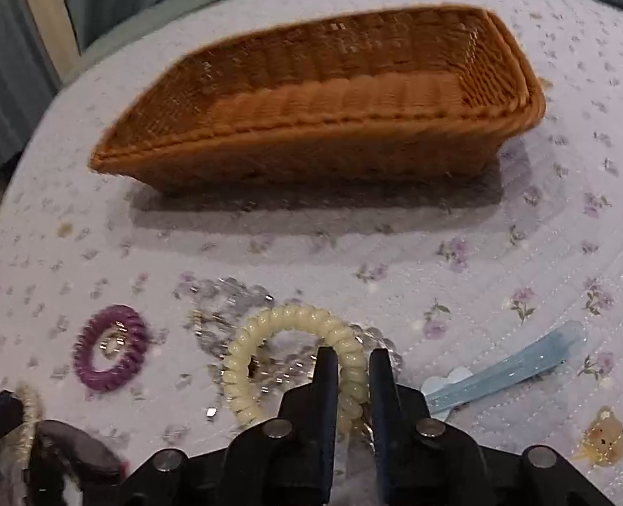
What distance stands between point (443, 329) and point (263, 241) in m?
0.11

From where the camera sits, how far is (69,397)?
16.5 centimetres

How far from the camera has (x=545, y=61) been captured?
0.28 metres

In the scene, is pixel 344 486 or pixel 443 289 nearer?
pixel 344 486

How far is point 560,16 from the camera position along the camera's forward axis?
1.118 ft

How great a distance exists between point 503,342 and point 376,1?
59.4 cm

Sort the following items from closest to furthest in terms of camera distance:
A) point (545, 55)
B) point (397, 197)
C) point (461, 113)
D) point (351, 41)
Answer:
point (461, 113) < point (397, 197) < point (351, 41) < point (545, 55)

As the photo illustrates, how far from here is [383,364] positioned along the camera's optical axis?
0.10 metres

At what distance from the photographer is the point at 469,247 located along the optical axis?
16.2 cm

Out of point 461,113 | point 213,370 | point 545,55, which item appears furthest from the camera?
point 545,55

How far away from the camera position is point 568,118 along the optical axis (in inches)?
7.92

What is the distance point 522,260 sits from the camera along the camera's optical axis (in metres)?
0.15

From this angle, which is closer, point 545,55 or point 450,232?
point 450,232

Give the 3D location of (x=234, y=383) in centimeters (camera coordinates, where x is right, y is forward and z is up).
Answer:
(-3.0, 12.8, -4.8)

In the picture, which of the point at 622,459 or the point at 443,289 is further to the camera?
the point at 443,289

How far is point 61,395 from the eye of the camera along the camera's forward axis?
0.546 ft

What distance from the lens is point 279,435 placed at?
2.84 inches

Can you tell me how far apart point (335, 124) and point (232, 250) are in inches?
3.71

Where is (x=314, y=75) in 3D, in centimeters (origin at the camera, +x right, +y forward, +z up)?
(-0.1, 29.7, 15.9)

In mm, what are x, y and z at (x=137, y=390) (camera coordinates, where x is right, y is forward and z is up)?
(-91, 160, -68)

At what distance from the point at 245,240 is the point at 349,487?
14.4 centimetres

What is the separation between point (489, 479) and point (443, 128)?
0.13 m

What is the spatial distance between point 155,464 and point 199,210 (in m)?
0.19
